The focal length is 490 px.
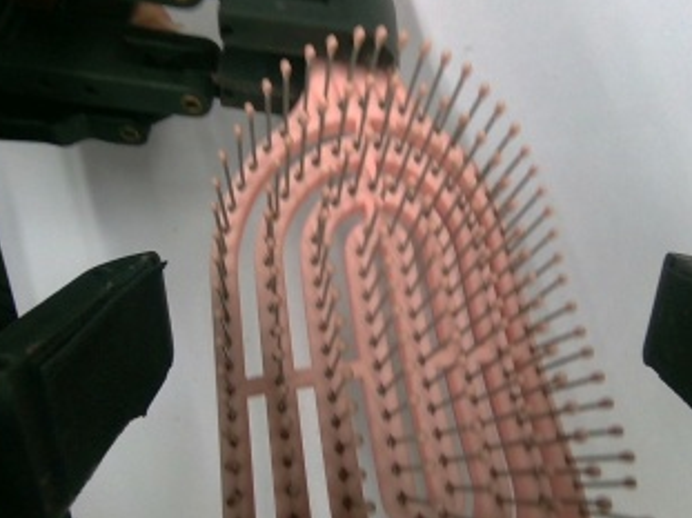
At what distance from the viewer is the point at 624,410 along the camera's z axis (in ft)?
0.47

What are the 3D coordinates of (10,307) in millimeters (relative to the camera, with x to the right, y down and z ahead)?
(-154, 22, 228)

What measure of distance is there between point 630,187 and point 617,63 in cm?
4.1

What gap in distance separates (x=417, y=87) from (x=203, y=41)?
71 millimetres

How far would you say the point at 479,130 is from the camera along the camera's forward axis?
0.511 ft

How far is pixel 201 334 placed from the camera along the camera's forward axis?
6.44 inches

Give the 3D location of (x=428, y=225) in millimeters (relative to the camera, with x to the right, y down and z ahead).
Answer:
(19, -8, 112)

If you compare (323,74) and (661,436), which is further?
(661,436)

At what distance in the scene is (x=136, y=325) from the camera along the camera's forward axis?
0.08m

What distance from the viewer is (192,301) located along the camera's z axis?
16.5cm

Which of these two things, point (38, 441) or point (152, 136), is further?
point (152, 136)

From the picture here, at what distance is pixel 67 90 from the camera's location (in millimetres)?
120

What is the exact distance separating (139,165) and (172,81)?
0.200 ft

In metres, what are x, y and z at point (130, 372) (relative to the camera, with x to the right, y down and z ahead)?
(-0.034, 0.018, 0.078)

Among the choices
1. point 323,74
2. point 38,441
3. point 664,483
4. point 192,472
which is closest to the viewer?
point 38,441

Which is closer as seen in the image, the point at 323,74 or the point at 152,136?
the point at 323,74

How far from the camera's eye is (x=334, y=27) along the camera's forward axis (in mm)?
102

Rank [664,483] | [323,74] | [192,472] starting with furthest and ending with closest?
[192,472] → [664,483] → [323,74]

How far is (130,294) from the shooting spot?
3.09 inches

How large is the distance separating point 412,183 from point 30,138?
0.10 metres

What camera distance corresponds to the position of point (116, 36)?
11.9 centimetres

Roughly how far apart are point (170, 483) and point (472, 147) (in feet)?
0.48

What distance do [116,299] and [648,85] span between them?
6.43 inches
